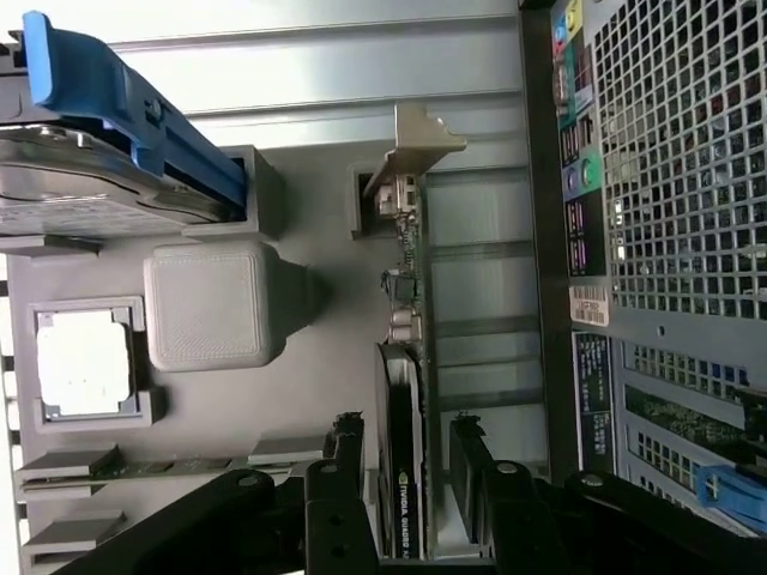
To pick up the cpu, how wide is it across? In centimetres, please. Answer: The physical width of the cpu comes out to 4.4 cm.
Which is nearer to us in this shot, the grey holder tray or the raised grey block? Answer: Between the grey holder tray and the raised grey block, the one more in the foreground is the raised grey block.
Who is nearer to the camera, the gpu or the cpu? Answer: Measured from the camera, the closer of the gpu and the cpu is the gpu.
